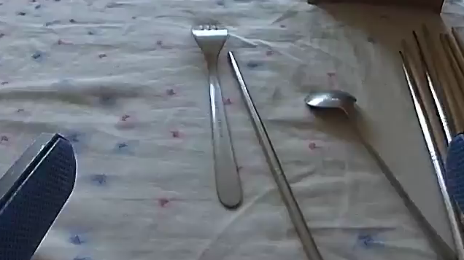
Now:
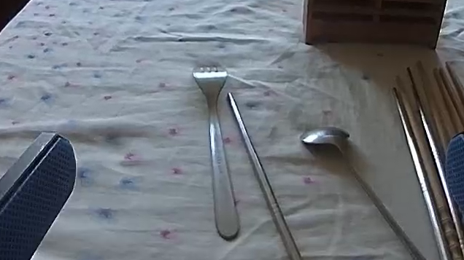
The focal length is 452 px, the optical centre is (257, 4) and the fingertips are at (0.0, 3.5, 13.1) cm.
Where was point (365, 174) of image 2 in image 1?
[372, 140]
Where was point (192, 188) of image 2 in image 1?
[191, 152]
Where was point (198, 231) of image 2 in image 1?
[198, 199]
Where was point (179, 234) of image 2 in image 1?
[177, 203]
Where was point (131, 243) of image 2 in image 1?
[126, 213]
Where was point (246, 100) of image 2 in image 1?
[248, 60]
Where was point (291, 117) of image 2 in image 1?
[295, 78]
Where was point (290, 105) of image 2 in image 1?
[293, 66]
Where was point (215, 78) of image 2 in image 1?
[215, 36]
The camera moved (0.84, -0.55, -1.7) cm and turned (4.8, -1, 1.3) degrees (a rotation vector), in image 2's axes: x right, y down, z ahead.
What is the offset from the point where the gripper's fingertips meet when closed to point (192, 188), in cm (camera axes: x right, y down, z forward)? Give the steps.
In image 1: (191, 152)
Lens distortion: too large to triangulate
Depth ~ 26.0 cm
Right of the camera ~ -4.0 cm
Down from the camera ~ 11.3 cm
Offset = (right, down, depth) - fingertips = (-4.0, 11.3, 26.0) - (0.0, 3.5, 13.1) = (-4.0, 7.8, 12.9) cm
Is that point where the fingertips would close? no
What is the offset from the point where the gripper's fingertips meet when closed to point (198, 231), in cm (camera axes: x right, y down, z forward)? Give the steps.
In image 1: (198, 199)
Lens distortion: too large to triangulate
Depth ~ 22.9 cm
Right of the camera ~ -3.3 cm
Down from the camera ~ 12.7 cm
Offset = (right, down, depth) - fingertips = (-3.3, 12.7, 22.9) - (0.0, 3.5, 13.1) = (-3.3, 9.2, 9.8) cm
Is that point where the fingertips would close? no
